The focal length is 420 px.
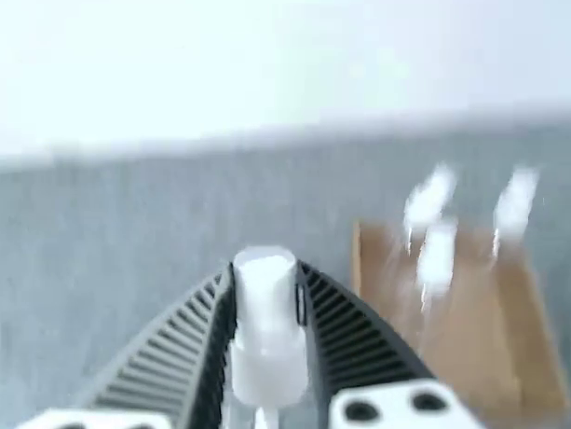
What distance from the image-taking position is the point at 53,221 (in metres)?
0.427

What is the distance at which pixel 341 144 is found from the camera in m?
0.514

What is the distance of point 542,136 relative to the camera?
1.579 ft

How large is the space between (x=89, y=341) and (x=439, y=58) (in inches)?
18.21

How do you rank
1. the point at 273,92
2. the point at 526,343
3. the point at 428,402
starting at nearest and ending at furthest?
the point at 428,402 < the point at 526,343 < the point at 273,92

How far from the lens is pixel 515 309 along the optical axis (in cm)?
37.2

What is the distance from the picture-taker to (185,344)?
9.4 centimetres

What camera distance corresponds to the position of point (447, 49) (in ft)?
1.542

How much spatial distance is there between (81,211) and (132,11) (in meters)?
0.208

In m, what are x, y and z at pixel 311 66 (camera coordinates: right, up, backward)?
(0.030, 0.172, -0.491)

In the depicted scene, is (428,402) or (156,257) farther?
(156,257)

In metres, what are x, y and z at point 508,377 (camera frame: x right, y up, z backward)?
(0.187, -0.136, -0.351)

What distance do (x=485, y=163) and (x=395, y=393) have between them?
459 mm

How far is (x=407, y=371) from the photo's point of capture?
0.275 ft

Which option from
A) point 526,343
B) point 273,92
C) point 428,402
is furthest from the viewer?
point 273,92

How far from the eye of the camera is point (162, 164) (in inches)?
19.29

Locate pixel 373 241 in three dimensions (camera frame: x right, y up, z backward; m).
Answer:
(0.086, -0.026, -0.412)

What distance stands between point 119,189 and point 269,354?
14.87 inches

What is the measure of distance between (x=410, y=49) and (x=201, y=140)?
262 mm

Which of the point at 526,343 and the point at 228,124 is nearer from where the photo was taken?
the point at 526,343

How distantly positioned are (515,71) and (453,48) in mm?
89

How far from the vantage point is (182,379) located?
8.4 cm

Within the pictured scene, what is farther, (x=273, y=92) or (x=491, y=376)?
(x=273, y=92)
